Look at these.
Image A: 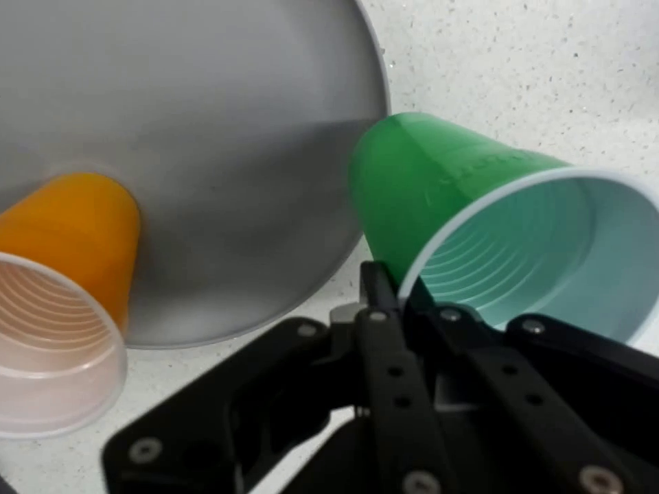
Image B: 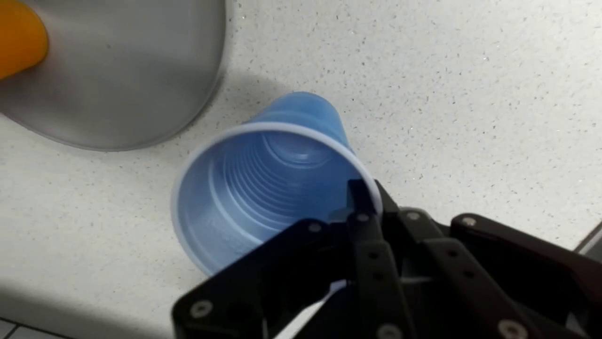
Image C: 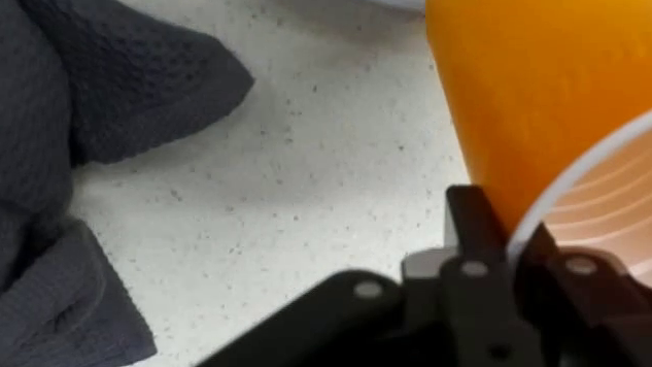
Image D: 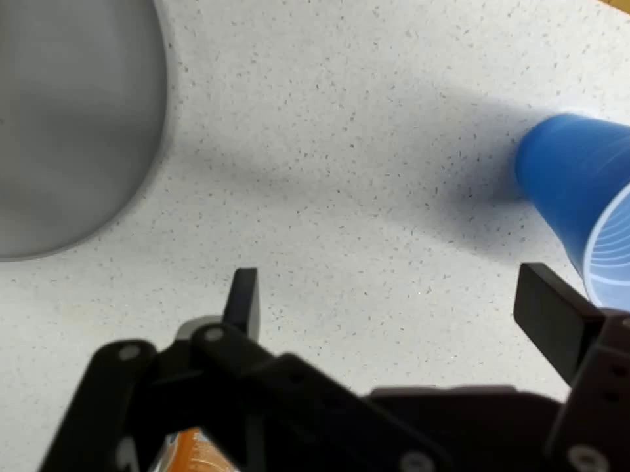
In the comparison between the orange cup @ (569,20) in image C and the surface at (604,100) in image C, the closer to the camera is the surface at (604,100) in image C.
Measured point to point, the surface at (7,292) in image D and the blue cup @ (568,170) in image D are 0.381 meters apart.
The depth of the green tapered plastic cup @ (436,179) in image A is 0.162 meters.
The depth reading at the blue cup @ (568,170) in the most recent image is 0.244 meters.
